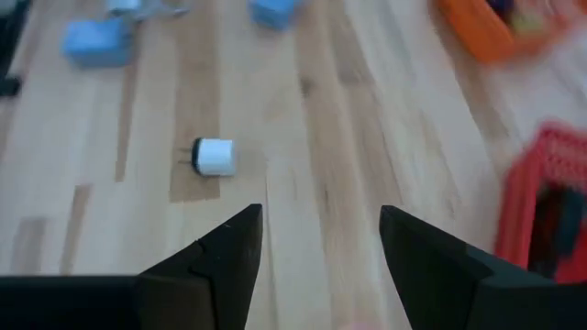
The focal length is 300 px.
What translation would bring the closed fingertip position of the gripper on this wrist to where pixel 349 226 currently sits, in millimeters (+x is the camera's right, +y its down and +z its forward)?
(39, 35, 153)

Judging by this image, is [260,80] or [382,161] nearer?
[382,161]

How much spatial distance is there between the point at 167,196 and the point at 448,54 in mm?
343

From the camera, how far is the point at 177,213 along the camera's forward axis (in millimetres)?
266

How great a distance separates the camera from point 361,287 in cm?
24.2

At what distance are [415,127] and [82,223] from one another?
327mm

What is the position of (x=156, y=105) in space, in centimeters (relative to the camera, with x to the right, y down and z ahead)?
(-14.5, -6.4, 31.3)

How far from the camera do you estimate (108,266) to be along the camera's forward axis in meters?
0.246

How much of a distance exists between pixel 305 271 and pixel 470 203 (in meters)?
0.162

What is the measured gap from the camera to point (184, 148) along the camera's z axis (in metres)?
0.293

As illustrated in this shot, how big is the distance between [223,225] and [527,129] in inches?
13.56

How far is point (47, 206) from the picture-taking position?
0.875ft

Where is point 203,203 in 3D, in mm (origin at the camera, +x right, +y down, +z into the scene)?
(-82, 33, 270)

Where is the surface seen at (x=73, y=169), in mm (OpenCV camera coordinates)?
(-211, 3, 282)

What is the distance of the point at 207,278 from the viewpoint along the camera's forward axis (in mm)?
58

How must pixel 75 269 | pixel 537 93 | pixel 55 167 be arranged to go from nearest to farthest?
1. pixel 75 269
2. pixel 55 167
3. pixel 537 93

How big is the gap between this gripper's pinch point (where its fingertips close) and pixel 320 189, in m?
0.168

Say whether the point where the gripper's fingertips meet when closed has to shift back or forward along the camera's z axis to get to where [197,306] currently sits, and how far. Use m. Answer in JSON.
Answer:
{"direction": "back", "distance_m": 0.056}

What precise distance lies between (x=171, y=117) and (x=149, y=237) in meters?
0.123

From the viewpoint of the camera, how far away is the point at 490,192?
0.905 feet

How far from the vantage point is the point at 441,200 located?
0.272 metres

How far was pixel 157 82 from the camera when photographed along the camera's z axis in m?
0.326

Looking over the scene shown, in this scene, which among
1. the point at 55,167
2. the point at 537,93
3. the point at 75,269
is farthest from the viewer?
the point at 537,93

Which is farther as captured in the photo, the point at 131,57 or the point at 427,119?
the point at 131,57

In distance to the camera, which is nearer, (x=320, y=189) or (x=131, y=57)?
(x=320, y=189)

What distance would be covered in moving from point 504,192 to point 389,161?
0.108 meters

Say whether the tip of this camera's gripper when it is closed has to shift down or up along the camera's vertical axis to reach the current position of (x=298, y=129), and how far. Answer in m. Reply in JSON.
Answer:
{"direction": "up", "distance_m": 0.056}
